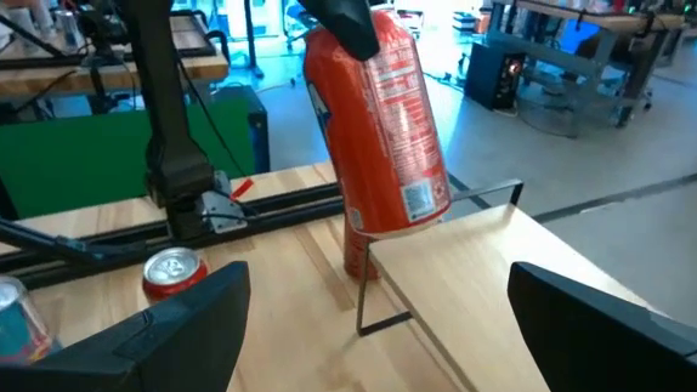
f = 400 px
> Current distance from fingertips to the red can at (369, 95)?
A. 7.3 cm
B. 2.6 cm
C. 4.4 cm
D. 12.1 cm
D
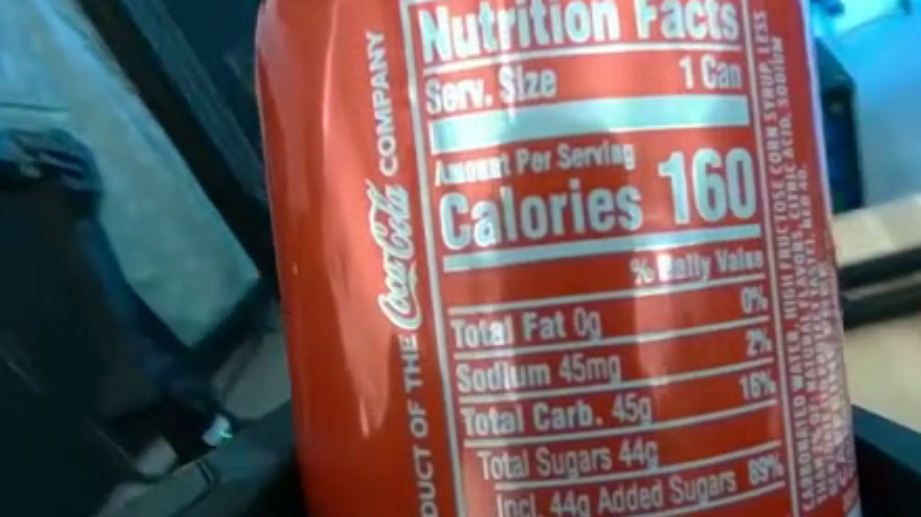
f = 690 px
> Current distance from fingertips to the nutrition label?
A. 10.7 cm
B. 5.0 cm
B
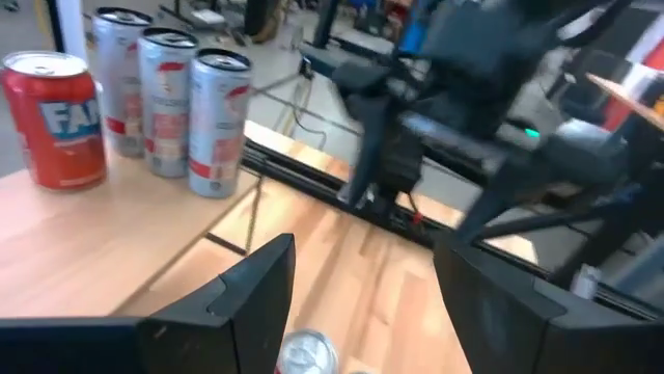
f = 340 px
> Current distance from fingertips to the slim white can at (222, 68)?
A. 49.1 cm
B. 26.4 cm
B
